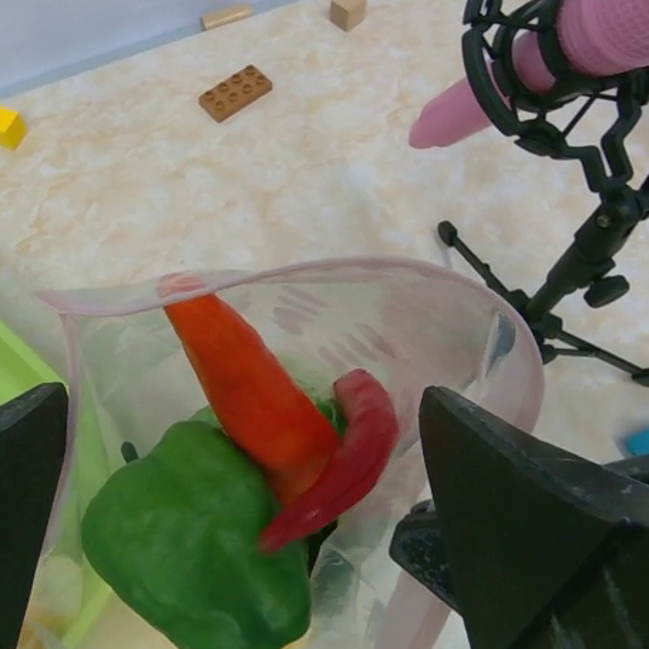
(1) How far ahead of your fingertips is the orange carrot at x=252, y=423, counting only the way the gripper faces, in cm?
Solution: Around 1.6 cm to go.
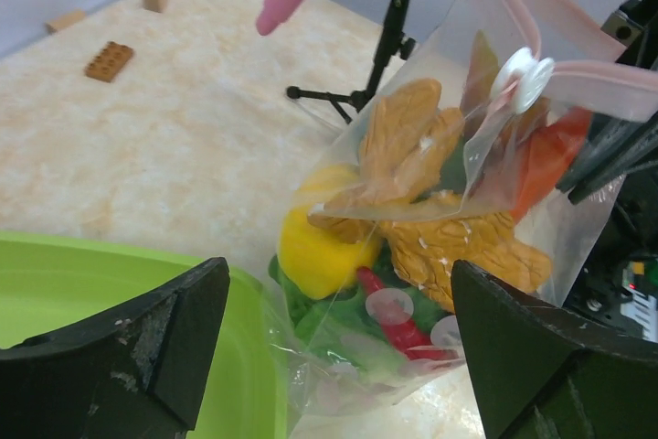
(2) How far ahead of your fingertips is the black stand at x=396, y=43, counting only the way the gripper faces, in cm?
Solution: Around 31.0 cm to go.
